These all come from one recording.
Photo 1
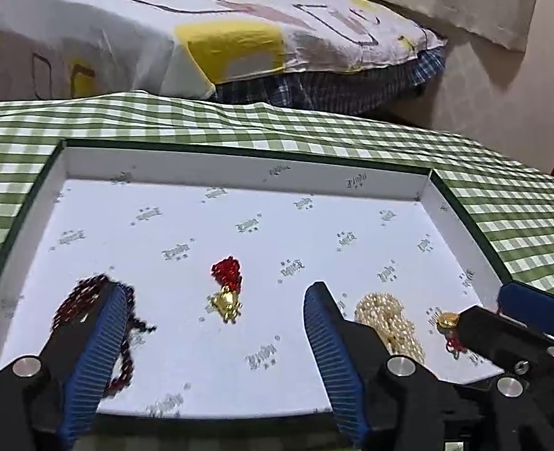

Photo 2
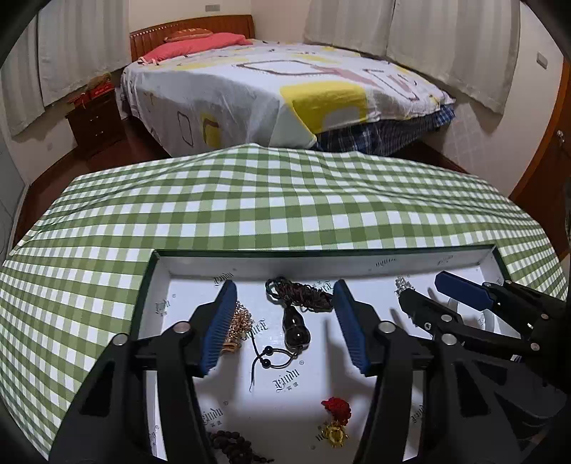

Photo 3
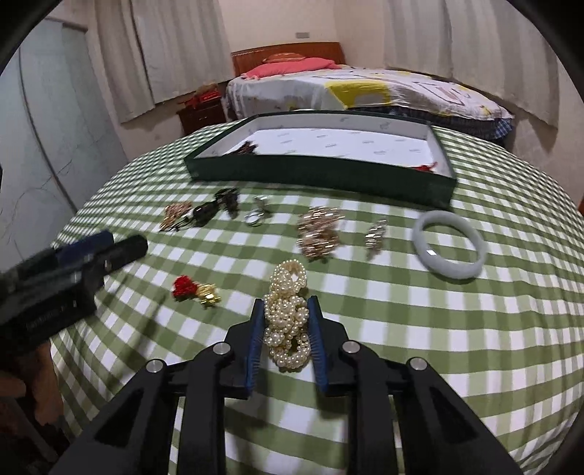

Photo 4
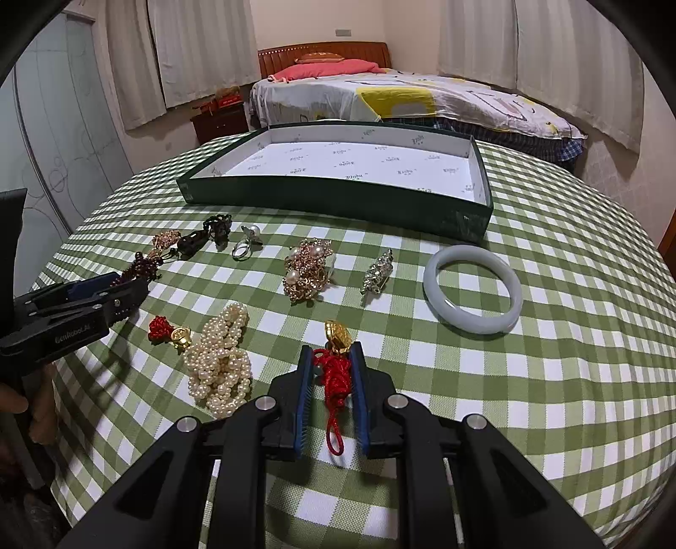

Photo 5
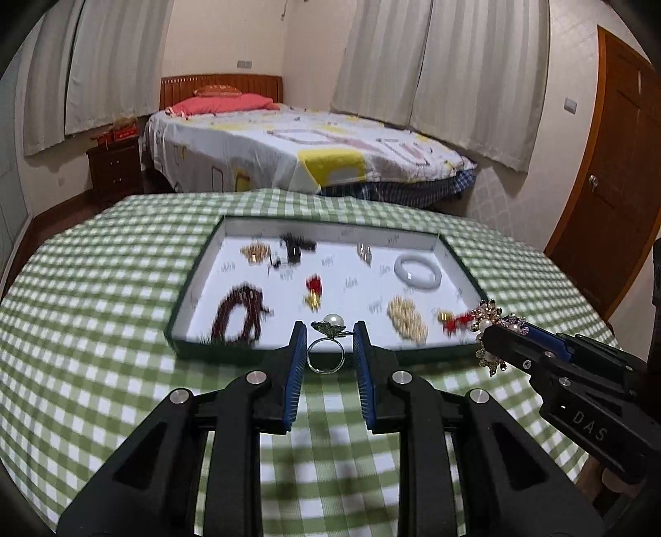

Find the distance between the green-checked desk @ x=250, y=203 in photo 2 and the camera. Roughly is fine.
8in from the camera.
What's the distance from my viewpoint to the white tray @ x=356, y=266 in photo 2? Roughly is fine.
Estimated at 6in.
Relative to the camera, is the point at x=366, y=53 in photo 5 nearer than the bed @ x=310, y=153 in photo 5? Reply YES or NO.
NO
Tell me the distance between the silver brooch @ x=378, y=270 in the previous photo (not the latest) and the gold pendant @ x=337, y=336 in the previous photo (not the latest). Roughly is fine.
Roughly 2in.
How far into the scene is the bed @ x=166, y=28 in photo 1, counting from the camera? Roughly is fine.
Depth: 18in.
